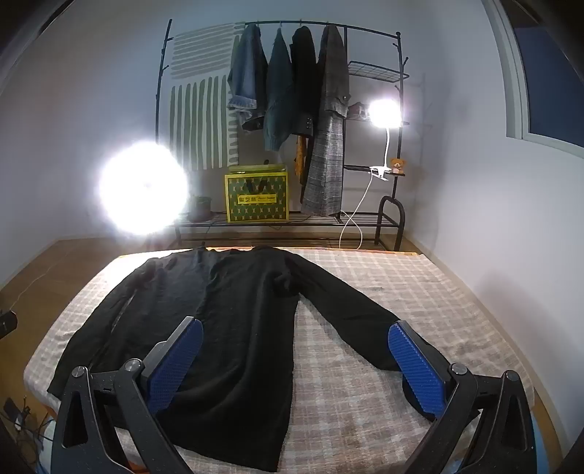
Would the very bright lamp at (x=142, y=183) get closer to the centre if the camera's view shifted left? Yes
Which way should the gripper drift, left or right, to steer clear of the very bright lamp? Right
